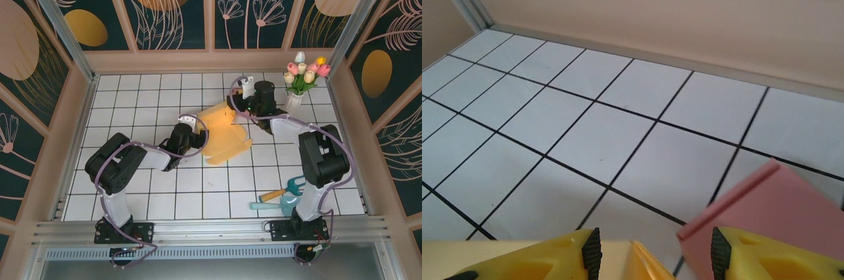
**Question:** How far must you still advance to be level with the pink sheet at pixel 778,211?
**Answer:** 8.7 cm

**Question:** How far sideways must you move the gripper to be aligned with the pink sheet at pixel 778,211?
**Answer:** 8.9 cm right

